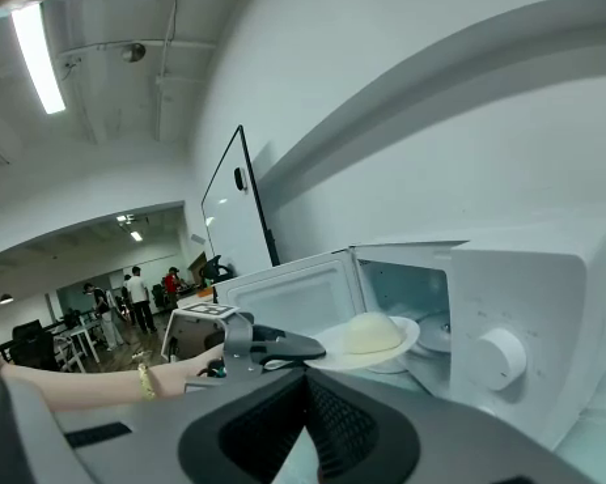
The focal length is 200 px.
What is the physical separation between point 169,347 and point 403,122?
879 millimetres

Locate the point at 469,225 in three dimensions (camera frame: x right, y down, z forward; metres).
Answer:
(0.523, -0.066, 0.522)

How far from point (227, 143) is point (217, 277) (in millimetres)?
1077

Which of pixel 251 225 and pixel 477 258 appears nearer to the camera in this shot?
pixel 477 258

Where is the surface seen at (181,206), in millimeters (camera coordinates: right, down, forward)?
(-1811, -574, 2709)

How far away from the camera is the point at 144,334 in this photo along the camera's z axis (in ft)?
11.385

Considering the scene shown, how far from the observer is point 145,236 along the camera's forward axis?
4.409 m

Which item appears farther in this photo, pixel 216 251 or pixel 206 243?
pixel 206 243

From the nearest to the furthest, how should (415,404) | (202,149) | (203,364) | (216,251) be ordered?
(415,404)
(203,364)
(216,251)
(202,149)

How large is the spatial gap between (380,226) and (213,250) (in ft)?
5.157

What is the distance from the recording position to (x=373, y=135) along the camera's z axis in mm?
729

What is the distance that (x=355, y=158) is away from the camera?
81.9 cm

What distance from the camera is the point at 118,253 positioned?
13.056 feet

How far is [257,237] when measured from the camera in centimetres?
101.3

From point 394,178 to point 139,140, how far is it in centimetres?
344.5

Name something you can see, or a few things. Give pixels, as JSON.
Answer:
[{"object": "long ceiling tube", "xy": [37, 55]}]

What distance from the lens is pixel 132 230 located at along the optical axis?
4.245m

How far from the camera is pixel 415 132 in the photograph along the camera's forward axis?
1.978 ft
